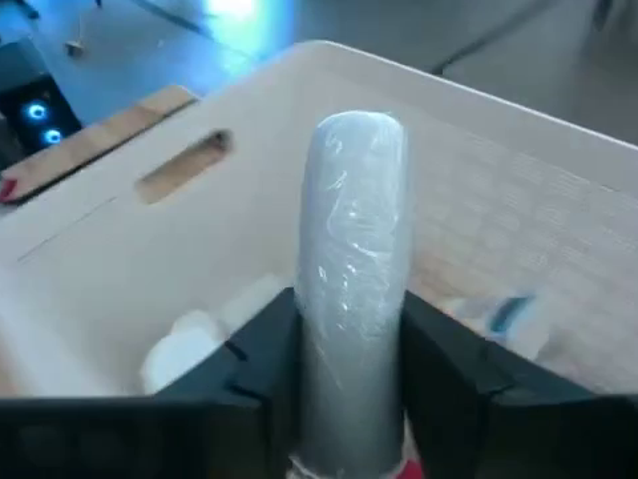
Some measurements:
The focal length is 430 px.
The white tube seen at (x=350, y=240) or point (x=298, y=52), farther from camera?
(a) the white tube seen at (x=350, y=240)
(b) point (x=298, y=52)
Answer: b
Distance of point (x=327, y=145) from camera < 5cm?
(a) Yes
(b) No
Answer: b
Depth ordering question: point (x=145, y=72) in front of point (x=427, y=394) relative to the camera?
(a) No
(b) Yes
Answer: a
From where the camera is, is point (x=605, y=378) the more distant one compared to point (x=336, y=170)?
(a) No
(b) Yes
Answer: b
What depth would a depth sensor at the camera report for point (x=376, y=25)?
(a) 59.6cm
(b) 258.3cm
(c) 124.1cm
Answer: b
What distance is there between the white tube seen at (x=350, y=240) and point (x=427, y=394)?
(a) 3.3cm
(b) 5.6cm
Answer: a
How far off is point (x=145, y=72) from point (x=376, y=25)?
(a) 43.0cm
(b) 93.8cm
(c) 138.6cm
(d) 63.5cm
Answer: c
